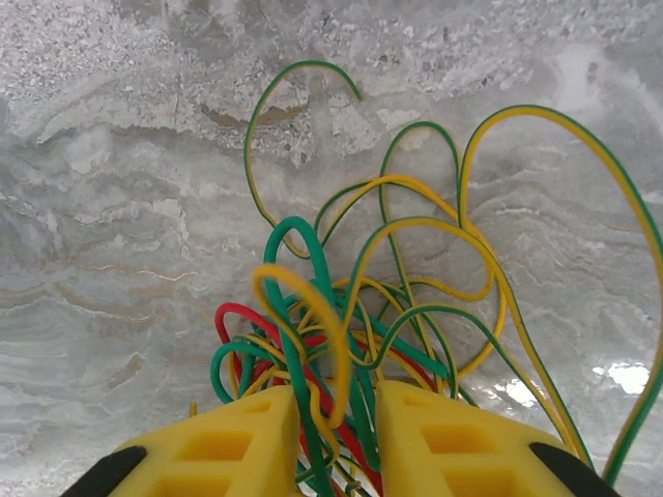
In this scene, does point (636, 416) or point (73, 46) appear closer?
point (636, 416)

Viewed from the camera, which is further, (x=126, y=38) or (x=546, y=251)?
(x=126, y=38)

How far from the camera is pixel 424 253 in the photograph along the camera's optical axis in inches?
4.94

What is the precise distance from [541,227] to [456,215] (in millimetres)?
24

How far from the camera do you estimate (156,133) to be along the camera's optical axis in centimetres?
14.9

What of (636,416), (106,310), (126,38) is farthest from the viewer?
(106,310)

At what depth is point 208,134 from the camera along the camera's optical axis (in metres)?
0.142

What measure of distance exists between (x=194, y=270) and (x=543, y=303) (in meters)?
0.119

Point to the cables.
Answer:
(399,280)

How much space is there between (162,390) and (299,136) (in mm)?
116

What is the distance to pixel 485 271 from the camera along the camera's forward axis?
0.397ft

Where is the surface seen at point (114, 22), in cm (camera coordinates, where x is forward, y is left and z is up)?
(14.8, 8.1, 8.4)

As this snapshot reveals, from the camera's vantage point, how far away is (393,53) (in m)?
0.120

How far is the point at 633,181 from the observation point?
0.107 m

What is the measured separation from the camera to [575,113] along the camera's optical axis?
0.108m

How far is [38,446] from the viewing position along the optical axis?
0.629ft

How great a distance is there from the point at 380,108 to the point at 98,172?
114 millimetres

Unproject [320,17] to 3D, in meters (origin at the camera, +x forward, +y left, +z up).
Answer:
(0.125, 0.004, 0.072)
